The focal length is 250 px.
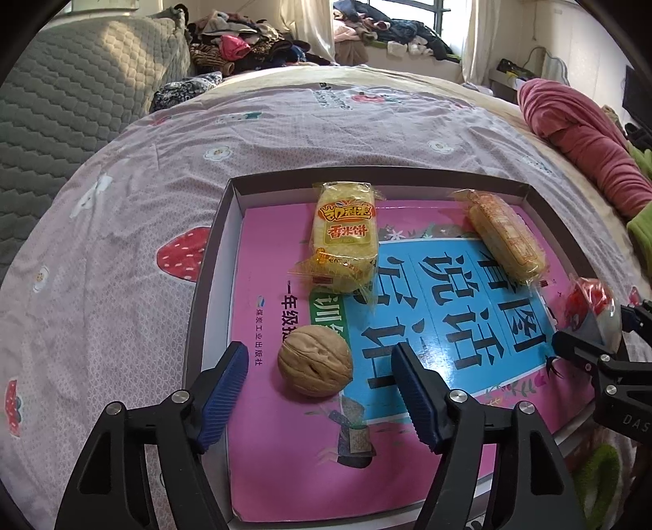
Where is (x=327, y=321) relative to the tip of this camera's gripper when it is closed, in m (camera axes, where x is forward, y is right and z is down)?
(0.010, 0.003, -0.011)

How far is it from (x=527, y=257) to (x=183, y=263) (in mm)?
251

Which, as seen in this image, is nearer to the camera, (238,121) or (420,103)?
(238,121)

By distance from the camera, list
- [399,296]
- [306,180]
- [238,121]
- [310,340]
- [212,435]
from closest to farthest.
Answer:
[212,435], [310,340], [399,296], [306,180], [238,121]

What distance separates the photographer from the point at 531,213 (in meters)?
0.195

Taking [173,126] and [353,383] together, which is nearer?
[353,383]

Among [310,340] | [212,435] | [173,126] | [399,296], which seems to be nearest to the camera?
[212,435]

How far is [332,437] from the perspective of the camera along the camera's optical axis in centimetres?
10.3

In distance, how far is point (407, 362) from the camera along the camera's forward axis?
9.6cm

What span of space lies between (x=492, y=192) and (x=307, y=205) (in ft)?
0.604

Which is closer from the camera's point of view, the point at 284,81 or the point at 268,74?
the point at 284,81

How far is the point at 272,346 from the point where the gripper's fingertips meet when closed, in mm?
27

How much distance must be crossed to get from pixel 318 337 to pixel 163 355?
0.321ft

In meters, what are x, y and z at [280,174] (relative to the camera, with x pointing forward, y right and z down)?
(0.180, -0.032, -0.081)

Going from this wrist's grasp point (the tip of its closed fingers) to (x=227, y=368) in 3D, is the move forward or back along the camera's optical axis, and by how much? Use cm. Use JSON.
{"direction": "back", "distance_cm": 3.8}

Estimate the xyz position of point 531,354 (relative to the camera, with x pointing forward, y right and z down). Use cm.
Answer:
(11.9, 14.0, 5.0)

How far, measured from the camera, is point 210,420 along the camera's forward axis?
7.0 centimetres

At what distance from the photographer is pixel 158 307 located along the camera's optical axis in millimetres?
144

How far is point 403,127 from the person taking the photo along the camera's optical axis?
11.62 inches

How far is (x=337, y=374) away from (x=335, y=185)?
127mm

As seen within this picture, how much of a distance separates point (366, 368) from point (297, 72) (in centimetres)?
117.0

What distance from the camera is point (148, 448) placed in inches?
3.53

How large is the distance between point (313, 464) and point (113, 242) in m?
0.244

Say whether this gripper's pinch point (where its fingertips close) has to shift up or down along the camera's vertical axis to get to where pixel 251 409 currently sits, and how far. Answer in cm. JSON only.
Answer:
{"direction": "down", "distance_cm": 3.0}

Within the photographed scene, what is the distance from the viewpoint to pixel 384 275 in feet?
0.516

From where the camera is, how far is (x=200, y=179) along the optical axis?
221 millimetres

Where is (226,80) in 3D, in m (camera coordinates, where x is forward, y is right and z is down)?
(0.883, -0.471, -0.981)
